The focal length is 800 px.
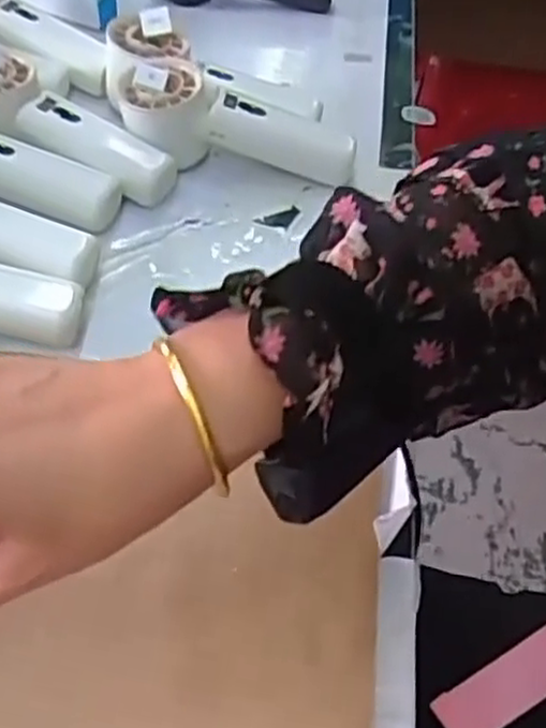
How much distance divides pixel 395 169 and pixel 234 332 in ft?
1.155

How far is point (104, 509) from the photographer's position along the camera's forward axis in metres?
0.269

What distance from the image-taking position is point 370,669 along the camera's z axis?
1.178 feet

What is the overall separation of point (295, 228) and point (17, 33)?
27.4 centimetres

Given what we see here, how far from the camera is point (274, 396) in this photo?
0.271 metres

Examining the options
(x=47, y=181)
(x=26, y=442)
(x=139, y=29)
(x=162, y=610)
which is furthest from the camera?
(x=139, y=29)

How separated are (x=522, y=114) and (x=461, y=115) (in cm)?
11.5

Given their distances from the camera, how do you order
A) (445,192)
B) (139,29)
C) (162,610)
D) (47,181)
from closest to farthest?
(445,192)
(162,610)
(47,181)
(139,29)

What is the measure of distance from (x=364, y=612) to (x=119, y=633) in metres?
0.115

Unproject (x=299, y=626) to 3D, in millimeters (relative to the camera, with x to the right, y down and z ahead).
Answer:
(13, 124, 368)

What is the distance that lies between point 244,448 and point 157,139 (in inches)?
13.04

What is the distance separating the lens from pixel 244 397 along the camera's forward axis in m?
0.271

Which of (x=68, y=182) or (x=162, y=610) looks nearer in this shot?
(x=162, y=610)

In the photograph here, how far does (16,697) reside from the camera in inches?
12.95

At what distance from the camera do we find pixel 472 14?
1031mm

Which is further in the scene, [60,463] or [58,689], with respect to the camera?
[58,689]

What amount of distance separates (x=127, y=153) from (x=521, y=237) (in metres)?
0.300

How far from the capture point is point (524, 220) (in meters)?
0.317

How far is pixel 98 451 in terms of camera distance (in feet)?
0.880

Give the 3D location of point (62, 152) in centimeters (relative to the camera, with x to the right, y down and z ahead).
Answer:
(-13.5, -13.4, 52.4)

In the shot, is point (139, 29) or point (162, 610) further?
point (139, 29)

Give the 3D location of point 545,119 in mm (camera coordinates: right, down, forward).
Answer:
(424, -377, 1269)

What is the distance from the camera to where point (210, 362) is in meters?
0.276
